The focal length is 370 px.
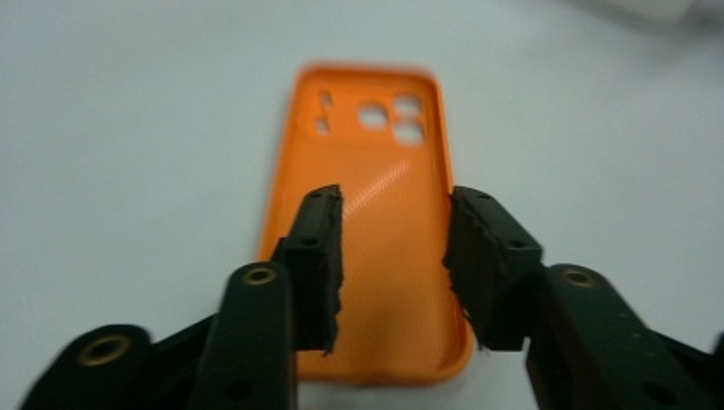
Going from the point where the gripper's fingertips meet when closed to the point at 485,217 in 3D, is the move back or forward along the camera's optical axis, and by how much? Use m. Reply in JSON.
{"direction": "back", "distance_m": 0.030}

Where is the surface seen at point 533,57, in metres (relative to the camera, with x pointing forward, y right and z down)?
(0.242, 0.112, -0.097)

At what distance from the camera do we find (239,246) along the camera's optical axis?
0.148 metres

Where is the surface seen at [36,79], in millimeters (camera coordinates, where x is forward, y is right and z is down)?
(200, -177, -69)

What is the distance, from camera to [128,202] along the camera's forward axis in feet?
0.514

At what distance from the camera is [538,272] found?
72 mm

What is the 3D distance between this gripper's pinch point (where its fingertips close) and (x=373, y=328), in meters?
0.040

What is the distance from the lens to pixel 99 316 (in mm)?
128

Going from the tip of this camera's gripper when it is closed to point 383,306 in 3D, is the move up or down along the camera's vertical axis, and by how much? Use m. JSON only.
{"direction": "down", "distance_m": 0.029}

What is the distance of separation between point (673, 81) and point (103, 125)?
335mm

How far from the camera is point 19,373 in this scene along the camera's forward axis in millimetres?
116

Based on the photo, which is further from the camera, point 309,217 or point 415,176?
point 415,176

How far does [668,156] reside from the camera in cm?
19.5

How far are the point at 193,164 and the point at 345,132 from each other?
0.240 feet

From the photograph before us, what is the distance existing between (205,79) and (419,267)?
15.9cm

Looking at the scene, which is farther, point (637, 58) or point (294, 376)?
point (637, 58)

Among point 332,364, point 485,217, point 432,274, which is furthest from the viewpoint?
point 432,274

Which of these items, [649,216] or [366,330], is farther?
[649,216]

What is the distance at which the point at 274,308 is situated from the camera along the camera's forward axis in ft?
0.206

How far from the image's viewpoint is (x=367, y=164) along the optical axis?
0.571ft

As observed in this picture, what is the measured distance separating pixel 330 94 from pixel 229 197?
3.08 inches

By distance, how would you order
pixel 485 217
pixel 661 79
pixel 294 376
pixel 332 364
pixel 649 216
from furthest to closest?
pixel 661 79 > pixel 649 216 > pixel 332 364 > pixel 485 217 > pixel 294 376

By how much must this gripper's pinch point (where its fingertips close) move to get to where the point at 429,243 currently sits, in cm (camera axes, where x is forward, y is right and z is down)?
(3.8, 1.8, 0.8)

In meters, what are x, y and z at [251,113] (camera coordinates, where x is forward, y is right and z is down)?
(0.194, -0.058, -0.048)

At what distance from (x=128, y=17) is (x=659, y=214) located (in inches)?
12.87

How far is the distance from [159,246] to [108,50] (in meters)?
0.150

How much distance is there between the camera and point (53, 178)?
162 mm
